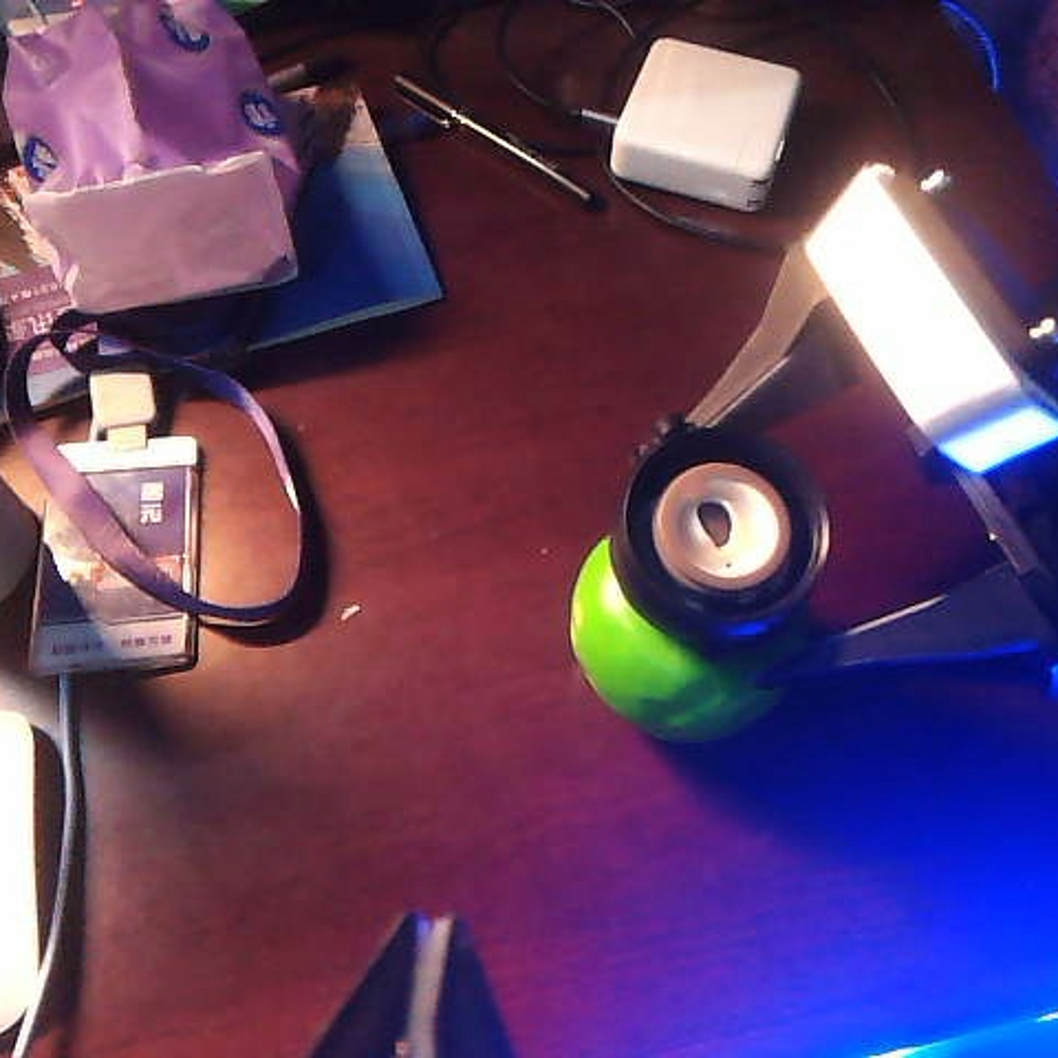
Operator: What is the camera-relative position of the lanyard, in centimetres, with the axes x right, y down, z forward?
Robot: (-16.7, 0.8, 40.4)
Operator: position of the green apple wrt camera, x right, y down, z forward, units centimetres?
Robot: (3.9, 4.0, 31.3)
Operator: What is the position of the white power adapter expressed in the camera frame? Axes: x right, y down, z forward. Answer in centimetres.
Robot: (8.6, -19.9, 48.9)
